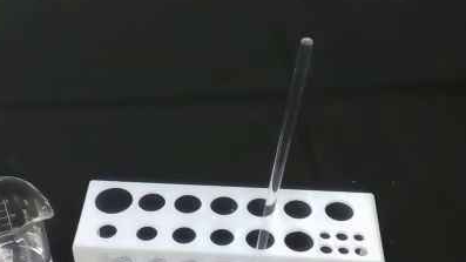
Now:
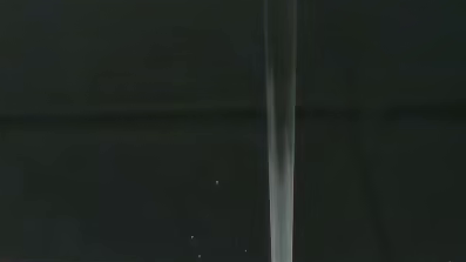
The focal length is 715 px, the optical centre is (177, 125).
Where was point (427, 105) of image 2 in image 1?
[342, 86]
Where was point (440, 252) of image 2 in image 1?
[349, 175]
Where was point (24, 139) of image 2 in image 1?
[73, 116]
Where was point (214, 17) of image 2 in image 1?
[194, 27]
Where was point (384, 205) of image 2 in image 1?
[315, 149]
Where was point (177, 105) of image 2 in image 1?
[176, 90]
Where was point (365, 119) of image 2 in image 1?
[302, 96]
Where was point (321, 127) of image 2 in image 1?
[273, 103]
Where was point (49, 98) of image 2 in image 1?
[85, 87]
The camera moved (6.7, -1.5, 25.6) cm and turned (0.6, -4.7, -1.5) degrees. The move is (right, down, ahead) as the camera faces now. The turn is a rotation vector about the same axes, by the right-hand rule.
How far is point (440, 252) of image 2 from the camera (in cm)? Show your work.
Match in image 1: (349, 175)
Lens distortion: small
Corrected for the turn = (349, 175) rotated by (-0.6, 4.7, 1.5) degrees = (411, 189)
Disparity in y = 189 - 252 = -63 px
Pixels from centre = 189 - 125 = 64 px
Depth = (focal length * move down - pixels from centre * move ahead) / disparity = (715 * (-1.5) - 64 * 25.6) / (-63) = (-1072.5 - 1638.4) / (-63) = -2710.9 / (-63) = 43.0 cm
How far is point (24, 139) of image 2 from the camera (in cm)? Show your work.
Match in image 1: (73, 116)
Lens distortion: small
Corrected for the turn = (73, 116) rotated by (-0.6, 4.7, 1.5) degrees = (132, 122)
Disparity in x = 132 - 24 = 108 px
Pixels from centre = 132 - 177 = -45 px
Depth = (focal length * move right - pixels from centre * move ahead) / disparity = (715 * 6.7 - (-45) * 25.6) / 108 = (4790.5 - (-1152)) / 108 = 5942.5 / 108 = 55.0 cm
